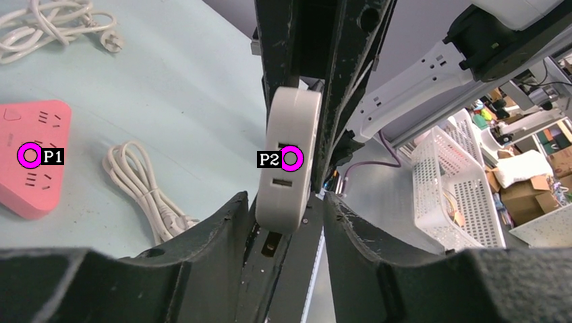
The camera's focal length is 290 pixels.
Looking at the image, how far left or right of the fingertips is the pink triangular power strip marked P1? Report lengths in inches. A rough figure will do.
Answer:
11 to the left
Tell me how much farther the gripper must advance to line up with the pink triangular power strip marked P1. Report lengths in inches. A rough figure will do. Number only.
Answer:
5
